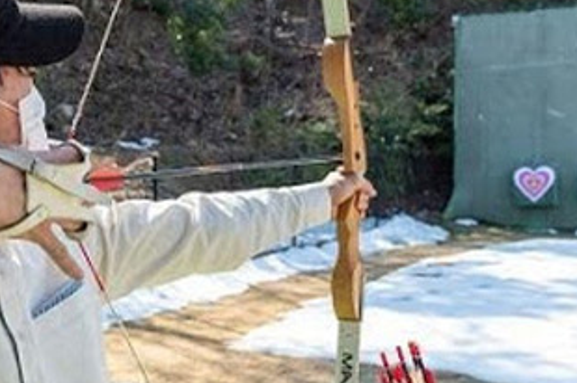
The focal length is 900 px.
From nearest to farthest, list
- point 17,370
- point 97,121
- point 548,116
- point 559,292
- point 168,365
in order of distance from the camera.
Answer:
point 17,370
point 168,365
point 559,292
point 97,121
point 548,116

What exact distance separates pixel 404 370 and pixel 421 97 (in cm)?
980

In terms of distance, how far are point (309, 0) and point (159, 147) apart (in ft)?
13.9

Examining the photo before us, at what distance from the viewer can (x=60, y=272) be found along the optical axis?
0.84 meters

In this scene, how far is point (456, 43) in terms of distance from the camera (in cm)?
1021

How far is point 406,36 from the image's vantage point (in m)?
12.1

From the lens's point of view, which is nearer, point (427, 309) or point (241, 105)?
point (427, 309)

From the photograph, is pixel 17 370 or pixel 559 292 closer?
pixel 17 370

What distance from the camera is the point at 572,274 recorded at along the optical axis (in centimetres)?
594

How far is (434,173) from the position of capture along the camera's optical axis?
1068 cm

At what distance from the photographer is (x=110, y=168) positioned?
88cm

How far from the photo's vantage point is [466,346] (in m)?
3.81

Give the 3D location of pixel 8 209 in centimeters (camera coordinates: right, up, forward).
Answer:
(-19, -1, 62)

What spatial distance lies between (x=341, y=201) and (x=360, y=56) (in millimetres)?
10600

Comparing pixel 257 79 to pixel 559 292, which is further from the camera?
pixel 257 79

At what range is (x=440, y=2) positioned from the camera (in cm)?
1274

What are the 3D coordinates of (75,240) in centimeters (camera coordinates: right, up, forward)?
(-22, -5, 91)

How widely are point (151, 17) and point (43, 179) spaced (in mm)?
9321

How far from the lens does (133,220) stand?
3.50 feet

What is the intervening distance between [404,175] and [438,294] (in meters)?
5.12

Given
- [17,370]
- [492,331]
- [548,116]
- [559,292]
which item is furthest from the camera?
[548,116]

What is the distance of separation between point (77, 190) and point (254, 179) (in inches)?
290

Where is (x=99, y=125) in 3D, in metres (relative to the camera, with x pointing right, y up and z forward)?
(-1.71, 0.60, 8.10)
